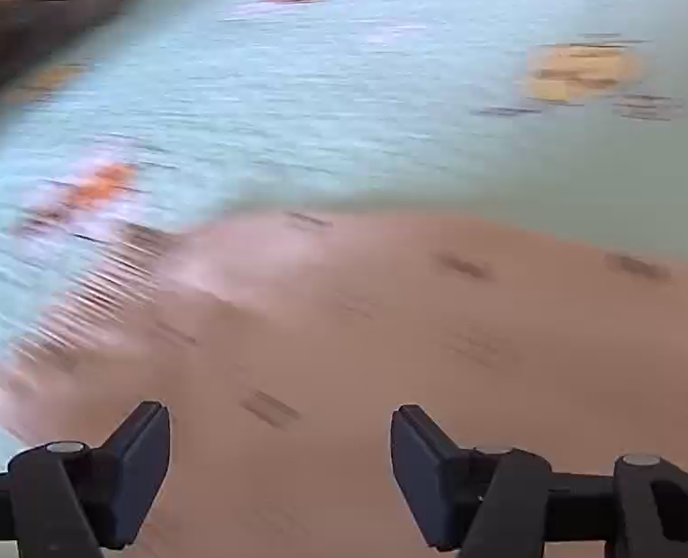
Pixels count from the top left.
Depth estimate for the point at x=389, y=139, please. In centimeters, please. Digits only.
39.1
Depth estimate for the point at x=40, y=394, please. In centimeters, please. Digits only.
26.5
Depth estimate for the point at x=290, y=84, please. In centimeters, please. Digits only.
49.5
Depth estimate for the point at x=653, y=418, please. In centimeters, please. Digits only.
19.8
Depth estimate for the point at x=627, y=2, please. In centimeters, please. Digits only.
48.2
